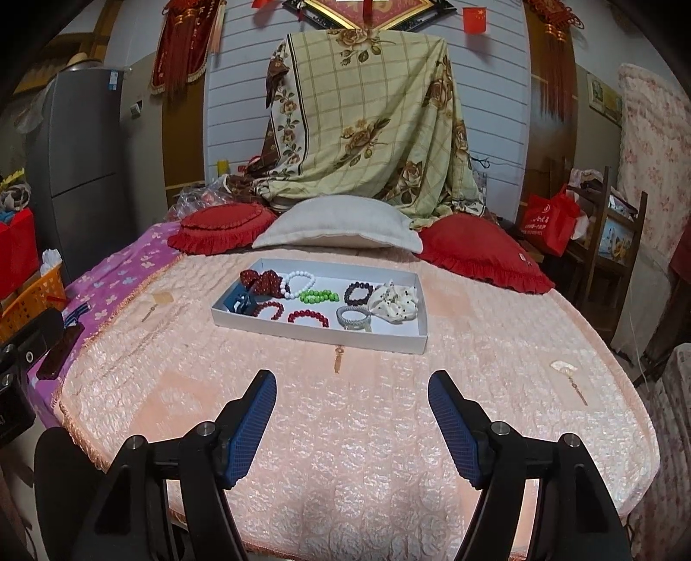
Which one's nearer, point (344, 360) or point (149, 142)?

Point (344, 360).

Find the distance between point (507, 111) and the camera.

About 33.6 in.

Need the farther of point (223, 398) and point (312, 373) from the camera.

Point (312, 373).

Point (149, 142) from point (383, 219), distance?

About 65.4 in.

